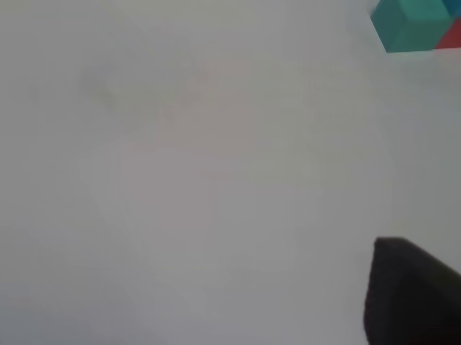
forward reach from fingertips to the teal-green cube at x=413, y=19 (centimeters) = 34
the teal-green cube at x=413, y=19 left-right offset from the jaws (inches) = right by 7
